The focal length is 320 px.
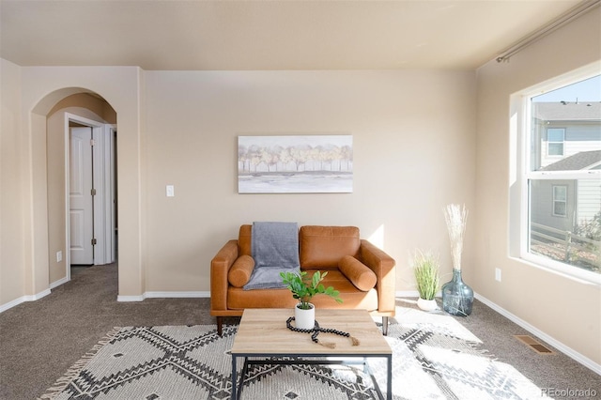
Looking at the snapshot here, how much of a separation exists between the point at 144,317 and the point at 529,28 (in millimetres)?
4222

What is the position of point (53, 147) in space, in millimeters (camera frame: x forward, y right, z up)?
(3990, -3082, 652)

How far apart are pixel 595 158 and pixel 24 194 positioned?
5.30 meters

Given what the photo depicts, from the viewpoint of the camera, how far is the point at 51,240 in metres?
3.92

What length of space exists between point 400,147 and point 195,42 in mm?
2344

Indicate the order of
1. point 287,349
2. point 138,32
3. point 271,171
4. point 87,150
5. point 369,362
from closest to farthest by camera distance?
point 287,349
point 369,362
point 138,32
point 271,171
point 87,150

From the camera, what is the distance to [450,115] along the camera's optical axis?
3605 millimetres

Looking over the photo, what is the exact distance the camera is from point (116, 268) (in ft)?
15.6

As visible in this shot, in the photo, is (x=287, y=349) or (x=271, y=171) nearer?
(x=287, y=349)

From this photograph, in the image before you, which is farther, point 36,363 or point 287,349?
point 36,363

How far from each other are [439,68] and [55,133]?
4.69 metres

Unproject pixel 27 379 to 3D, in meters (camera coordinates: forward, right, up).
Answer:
(2.06, -1.76, -1.16)

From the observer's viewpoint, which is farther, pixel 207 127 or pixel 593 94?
pixel 207 127

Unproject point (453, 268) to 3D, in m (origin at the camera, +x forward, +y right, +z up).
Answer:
(3.42, 1.64, -0.73)

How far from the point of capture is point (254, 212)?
11.8 feet

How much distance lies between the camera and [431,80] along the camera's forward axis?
3580mm

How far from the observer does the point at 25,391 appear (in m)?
1.95

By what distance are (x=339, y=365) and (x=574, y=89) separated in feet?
9.18

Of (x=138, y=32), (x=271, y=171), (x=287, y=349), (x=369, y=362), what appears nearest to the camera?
(x=287, y=349)

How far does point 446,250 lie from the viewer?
3.64 metres

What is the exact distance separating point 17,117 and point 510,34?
16.0 ft

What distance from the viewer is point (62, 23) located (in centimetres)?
250

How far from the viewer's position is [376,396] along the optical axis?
190 centimetres
